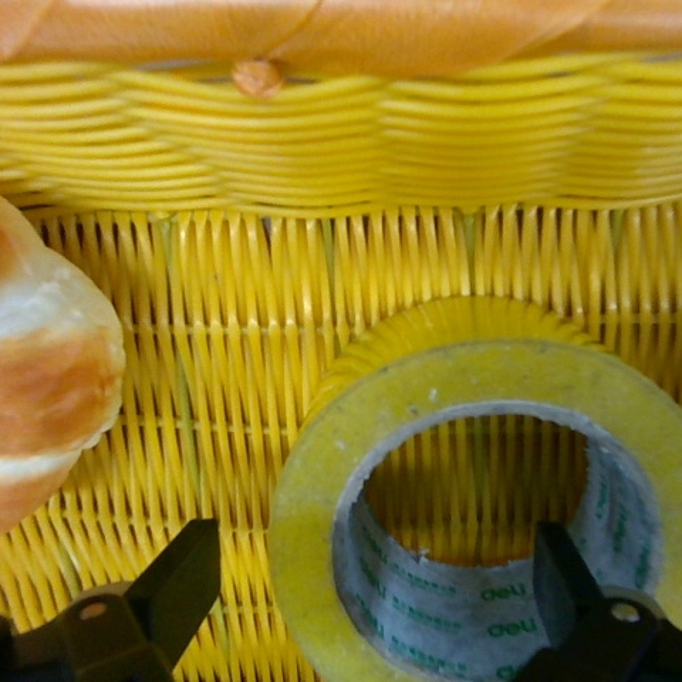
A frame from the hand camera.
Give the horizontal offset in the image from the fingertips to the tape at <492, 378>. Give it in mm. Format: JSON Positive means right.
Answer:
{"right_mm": 28}
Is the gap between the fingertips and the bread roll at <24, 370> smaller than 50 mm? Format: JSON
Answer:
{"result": false}
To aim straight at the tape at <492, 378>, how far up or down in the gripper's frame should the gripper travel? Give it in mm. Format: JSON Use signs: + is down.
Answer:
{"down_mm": -59}
